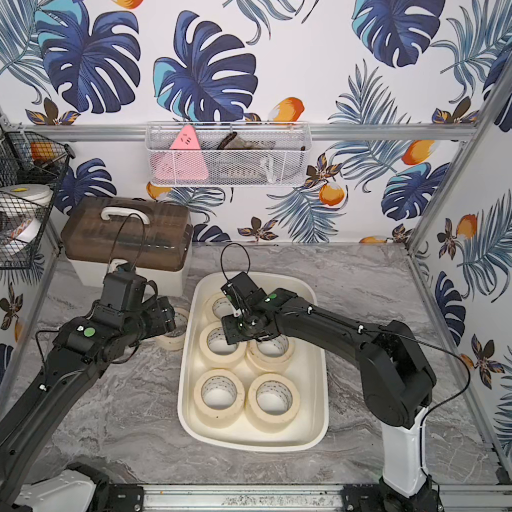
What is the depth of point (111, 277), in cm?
57.4
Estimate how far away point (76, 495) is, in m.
0.604
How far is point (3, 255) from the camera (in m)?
0.774
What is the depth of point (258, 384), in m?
0.852
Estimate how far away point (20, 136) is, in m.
0.937
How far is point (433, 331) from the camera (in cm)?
103.5
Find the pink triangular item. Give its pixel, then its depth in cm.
(184, 162), 88.6 cm
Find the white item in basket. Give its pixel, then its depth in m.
(25, 206), 0.819 m
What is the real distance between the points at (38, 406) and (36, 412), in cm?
0.7
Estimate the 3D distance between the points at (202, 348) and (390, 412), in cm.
47.6
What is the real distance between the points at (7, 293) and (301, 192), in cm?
87.9
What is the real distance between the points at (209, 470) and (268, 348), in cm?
33.3
